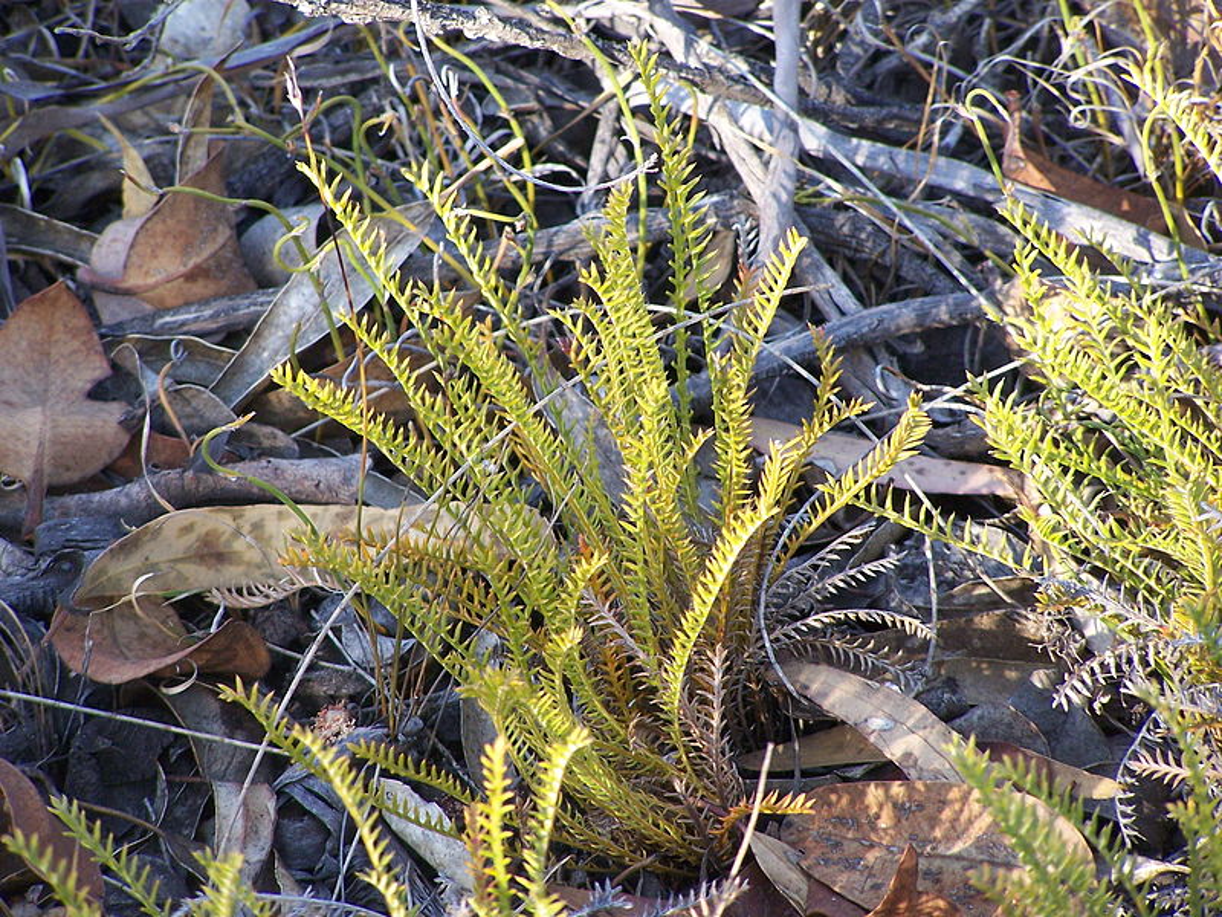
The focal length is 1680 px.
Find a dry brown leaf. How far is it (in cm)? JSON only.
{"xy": [231, 546], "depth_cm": 46.4}
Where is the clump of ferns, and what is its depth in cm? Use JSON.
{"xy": [582, 532], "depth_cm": 42.3}
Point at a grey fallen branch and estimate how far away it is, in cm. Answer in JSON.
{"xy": [853, 336], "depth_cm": 50.4}
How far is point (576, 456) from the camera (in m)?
0.412
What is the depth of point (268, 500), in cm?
48.1
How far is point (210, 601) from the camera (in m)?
0.467
